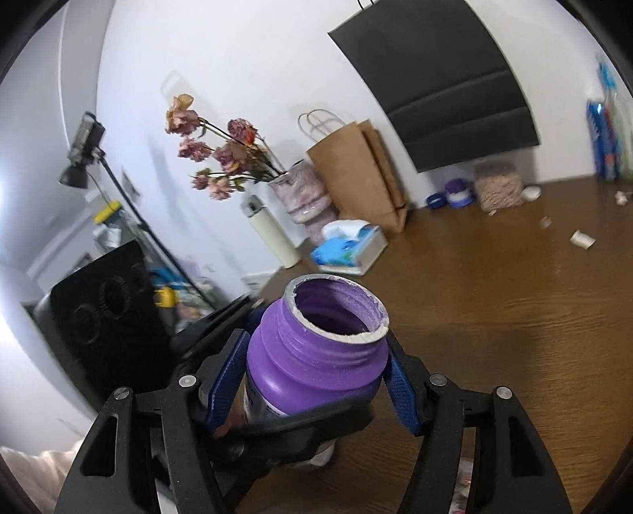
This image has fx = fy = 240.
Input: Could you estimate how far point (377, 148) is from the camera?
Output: Seen from the camera, point (377, 148) lies at a depth of 47.5 cm.
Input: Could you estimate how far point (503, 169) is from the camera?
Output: Seen from the camera, point (503, 169) lies at a depth of 31.4 cm.
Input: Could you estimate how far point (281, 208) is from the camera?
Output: Seen from the camera, point (281, 208) lies at a depth of 86.3 cm.
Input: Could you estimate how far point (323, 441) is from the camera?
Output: Seen from the camera, point (323, 441) lies at a depth of 7.5 cm.
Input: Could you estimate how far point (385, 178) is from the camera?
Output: Seen from the camera, point (385, 178) lies at a depth of 49.7 cm.
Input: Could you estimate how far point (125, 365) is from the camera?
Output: Seen from the camera, point (125, 365) lies at a depth of 9.3 cm.
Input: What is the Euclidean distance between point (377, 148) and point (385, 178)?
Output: From point (377, 148) to point (385, 178) it is 7.1 cm.
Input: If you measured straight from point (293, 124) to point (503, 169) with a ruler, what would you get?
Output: distance from point (293, 124) to point (503, 169) is roughly 52.9 cm
